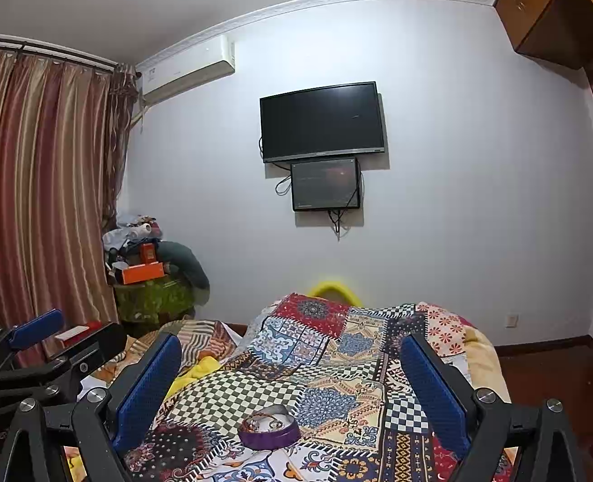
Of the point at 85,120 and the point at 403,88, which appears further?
the point at 85,120

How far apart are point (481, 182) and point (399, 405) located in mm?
1447

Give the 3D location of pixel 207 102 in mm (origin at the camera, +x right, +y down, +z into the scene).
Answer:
(-647, -1036, 1817)

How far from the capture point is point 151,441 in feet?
1.164

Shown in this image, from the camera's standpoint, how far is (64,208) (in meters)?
1.451

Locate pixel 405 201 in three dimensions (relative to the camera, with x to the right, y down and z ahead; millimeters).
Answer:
(627, -231, 1516)

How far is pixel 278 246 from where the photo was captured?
1780 mm

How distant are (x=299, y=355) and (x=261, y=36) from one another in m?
2.046

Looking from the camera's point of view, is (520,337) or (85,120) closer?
(520,337)

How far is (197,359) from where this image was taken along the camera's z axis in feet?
3.486

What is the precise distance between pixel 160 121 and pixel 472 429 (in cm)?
247.4

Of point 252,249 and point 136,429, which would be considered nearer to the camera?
point 136,429

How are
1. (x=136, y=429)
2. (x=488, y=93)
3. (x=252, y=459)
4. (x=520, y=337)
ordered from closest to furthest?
(x=136, y=429)
(x=252, y=459)
(x=488, y=93)
(x=520, y=337)

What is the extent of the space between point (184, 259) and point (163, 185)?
2.233 feet

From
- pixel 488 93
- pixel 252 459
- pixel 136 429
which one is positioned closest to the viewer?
pixel 136 429

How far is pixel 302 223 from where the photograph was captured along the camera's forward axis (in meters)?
1.715

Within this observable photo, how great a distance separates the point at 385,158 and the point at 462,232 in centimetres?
62.2

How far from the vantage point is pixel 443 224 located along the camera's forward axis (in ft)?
4.799

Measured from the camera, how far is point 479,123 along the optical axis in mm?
1310

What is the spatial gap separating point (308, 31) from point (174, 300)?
2.083 metres

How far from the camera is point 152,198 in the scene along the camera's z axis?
6.713 ft

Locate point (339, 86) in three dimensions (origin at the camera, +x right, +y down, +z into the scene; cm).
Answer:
(25.8, -92.3, 147.6)

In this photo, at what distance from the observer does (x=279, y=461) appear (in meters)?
0.309
